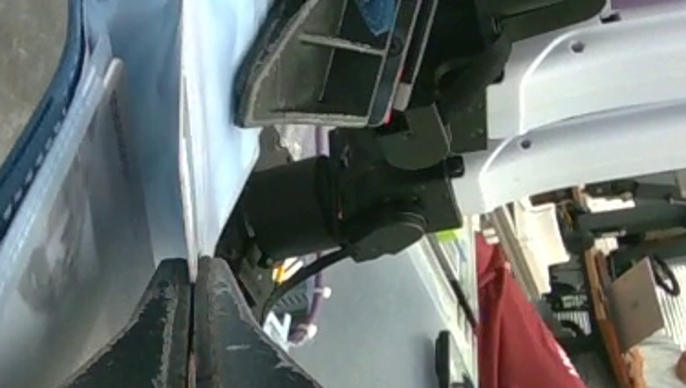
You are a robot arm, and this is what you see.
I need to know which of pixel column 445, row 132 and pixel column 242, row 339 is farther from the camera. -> Pixel column 445, row 132.
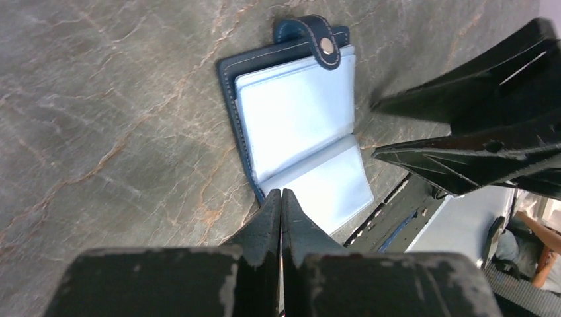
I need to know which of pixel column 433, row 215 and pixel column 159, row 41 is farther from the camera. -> Pixel column 433, row 215.
